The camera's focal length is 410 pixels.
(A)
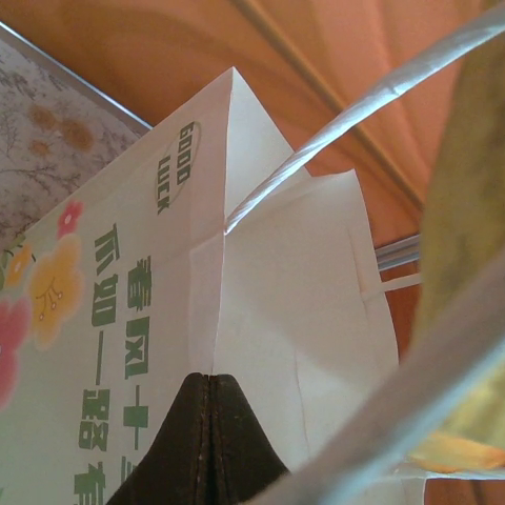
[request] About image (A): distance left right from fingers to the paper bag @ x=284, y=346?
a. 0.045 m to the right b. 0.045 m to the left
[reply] a. 0.045 m to the right
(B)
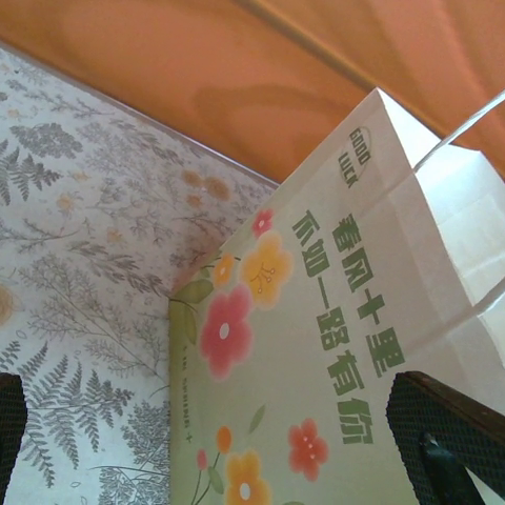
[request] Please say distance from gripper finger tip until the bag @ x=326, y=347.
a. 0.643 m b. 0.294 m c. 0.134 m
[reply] c. 0.134 m
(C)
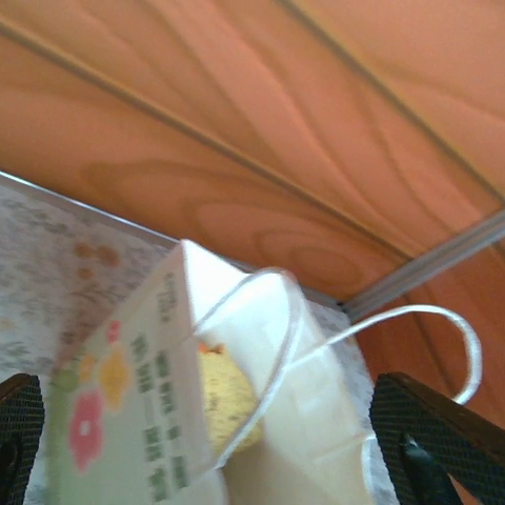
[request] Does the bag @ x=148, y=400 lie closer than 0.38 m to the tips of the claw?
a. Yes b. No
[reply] a. Yes
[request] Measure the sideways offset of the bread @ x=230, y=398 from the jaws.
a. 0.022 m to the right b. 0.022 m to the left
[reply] a. 0.022 m to the right
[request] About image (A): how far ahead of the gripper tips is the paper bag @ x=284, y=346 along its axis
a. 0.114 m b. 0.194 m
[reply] a. 0.114 m
